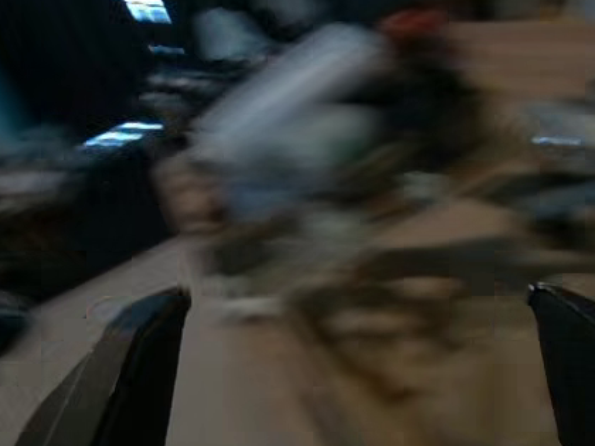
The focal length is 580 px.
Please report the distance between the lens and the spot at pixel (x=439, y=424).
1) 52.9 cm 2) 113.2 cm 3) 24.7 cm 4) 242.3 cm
3)

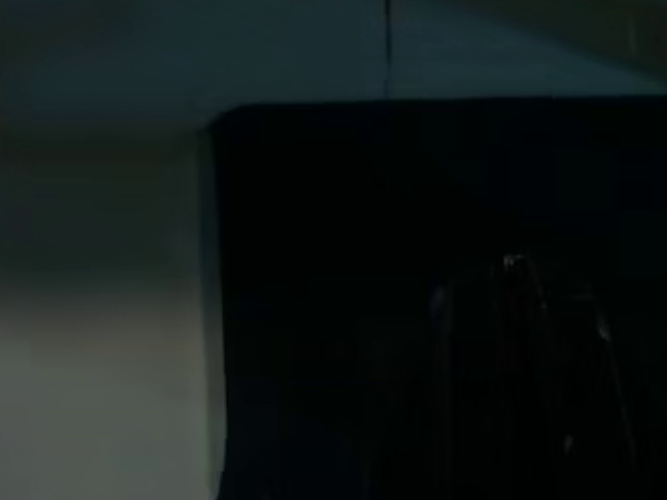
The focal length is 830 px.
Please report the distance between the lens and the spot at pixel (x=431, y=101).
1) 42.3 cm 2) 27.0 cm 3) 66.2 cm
3)

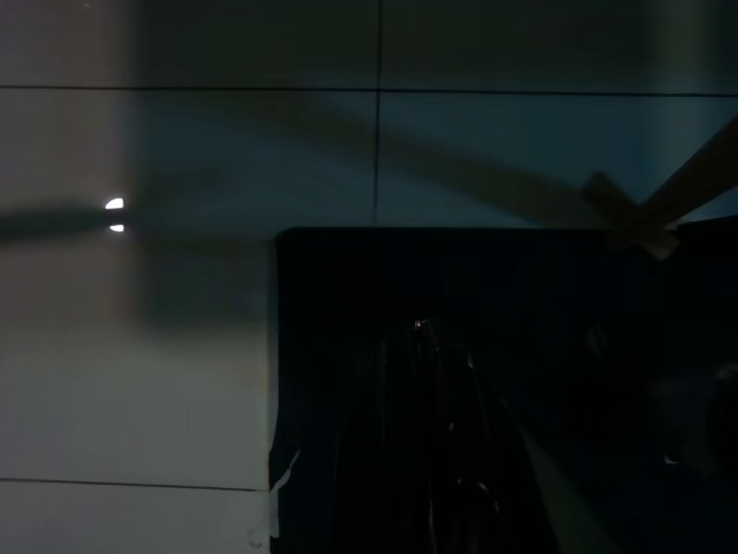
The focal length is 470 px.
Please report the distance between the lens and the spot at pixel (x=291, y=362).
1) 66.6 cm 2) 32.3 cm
1)

